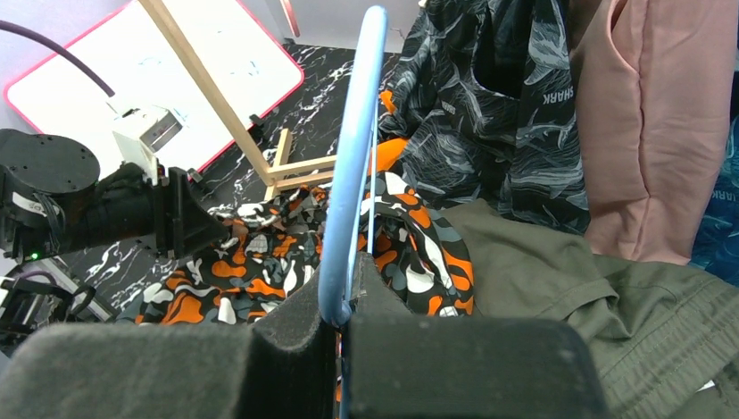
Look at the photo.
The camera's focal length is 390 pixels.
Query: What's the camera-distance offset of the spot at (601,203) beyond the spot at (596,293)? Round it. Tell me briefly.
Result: Roughly 0.07 m.
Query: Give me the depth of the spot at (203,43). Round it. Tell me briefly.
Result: 0.72 m, roughly.
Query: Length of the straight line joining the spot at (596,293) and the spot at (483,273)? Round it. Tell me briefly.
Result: Just about 0.10 m.
